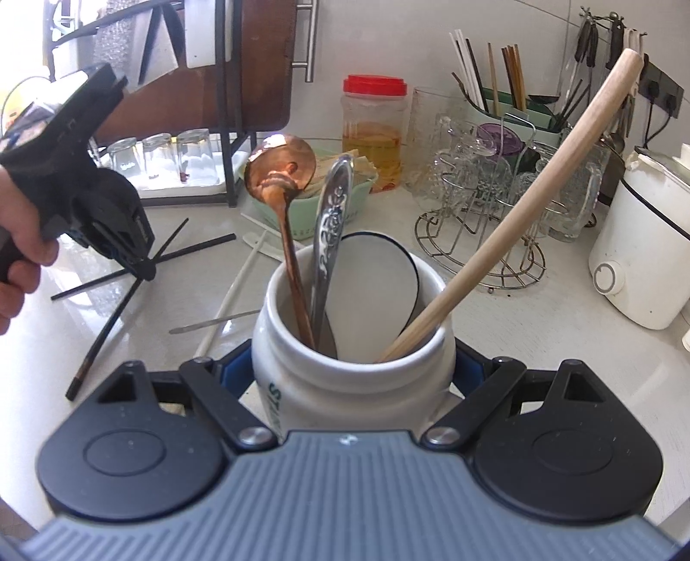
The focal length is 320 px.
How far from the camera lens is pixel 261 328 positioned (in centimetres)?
10.2

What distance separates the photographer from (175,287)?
281 millimetres

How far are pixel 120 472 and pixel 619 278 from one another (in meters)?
0.420

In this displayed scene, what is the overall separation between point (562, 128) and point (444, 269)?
339mm

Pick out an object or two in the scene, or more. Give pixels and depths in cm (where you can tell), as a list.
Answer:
- wooden handle (518,212)
- white black-rimmed utensil (375,285): 12.3 cm
- white ceramic jar (354,380): 8.3 cm
- copper spoon (280,173): 11.6 cm
- patterned silver handle (330,225): 11.6 cm

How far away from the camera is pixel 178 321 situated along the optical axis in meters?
0.248

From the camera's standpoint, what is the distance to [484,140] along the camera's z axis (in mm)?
309

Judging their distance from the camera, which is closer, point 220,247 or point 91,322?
point 91,322

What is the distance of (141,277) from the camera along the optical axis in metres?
0.265

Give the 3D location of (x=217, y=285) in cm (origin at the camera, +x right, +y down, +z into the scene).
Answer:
(-12.8, 1.8, 28.8)

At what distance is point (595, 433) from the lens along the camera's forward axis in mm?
45

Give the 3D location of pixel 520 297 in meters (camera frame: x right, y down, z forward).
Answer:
(0.179, 0.033, 0.302)

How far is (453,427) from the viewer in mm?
59

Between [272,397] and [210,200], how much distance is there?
1.221ft

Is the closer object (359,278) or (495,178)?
(359,278)

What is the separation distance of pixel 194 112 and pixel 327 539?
0.518 meters

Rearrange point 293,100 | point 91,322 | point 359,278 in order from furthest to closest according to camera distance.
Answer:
point 293,100, point 91,322, point 359,278

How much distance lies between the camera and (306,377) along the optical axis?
0.087 m
